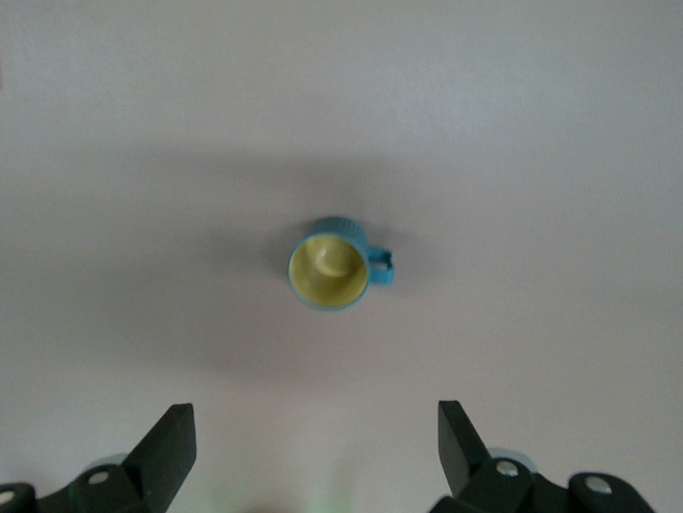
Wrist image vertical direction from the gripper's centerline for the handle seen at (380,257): Up.
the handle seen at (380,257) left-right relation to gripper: Right.
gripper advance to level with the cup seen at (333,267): 0.338 metres.
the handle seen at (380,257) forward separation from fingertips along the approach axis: 0.316 metres.
